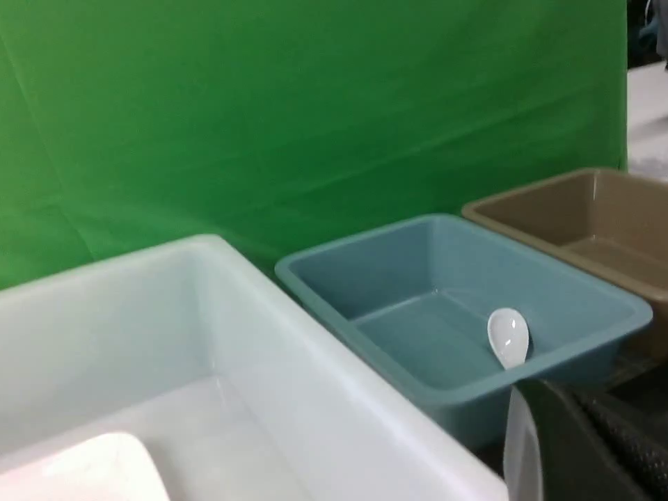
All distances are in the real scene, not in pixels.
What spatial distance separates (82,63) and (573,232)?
0.63 meters

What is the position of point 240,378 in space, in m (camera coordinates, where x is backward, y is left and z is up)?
(-0.582, 0.087, -0.120)

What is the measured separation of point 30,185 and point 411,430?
40.6 centimetres

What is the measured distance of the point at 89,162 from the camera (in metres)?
0.57

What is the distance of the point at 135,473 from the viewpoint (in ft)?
1.71

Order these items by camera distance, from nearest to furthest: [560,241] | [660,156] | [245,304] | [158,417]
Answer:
1. [245,304]
2. [158,417]
3. [560,241]
4. [660,156]

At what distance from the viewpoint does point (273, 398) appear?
50.3 cm

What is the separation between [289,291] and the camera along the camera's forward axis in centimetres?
67.5

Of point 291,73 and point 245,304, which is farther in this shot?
point 291,73

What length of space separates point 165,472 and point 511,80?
0.57m

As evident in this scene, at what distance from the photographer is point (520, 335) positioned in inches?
24.75

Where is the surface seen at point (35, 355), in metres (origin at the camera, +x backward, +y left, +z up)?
(-0.555, 0.265, -0.093)

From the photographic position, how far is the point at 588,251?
2.678ft

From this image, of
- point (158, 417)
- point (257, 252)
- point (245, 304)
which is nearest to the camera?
point (245, 304)

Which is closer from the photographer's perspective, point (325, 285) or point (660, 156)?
point (325, 285)

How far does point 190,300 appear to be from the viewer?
23.94 inches

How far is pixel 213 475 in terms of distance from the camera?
512 millimetres

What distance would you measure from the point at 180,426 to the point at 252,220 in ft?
0.71

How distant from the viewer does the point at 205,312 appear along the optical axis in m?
0.61

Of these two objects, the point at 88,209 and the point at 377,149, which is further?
the point at 377,149

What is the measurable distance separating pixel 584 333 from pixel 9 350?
509 mm

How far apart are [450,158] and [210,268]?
329 mm

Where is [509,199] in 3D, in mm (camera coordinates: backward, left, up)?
(-779, -215, 63)
